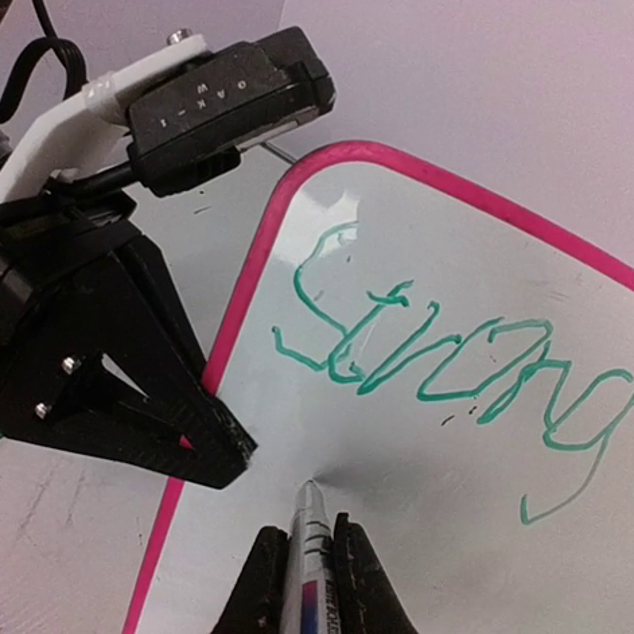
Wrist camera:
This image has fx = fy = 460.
The distance from the fingertips to the slim white marker pen located at (311, 528) is 0.3 inches.
